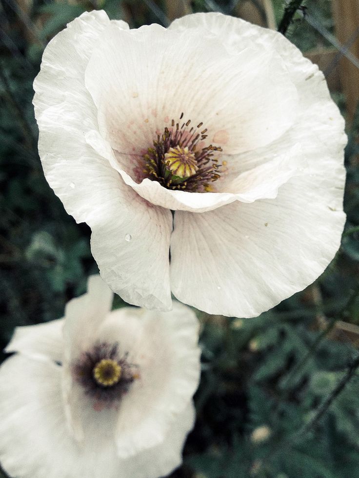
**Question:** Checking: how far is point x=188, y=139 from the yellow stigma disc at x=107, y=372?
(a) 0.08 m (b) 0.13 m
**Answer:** a

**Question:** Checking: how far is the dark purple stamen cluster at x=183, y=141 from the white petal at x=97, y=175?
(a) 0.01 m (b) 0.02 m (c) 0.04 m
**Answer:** c

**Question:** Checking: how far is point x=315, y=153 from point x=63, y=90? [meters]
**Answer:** 0.06 m

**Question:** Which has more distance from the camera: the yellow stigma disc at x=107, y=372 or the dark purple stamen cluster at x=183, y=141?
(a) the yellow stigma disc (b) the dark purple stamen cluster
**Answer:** a

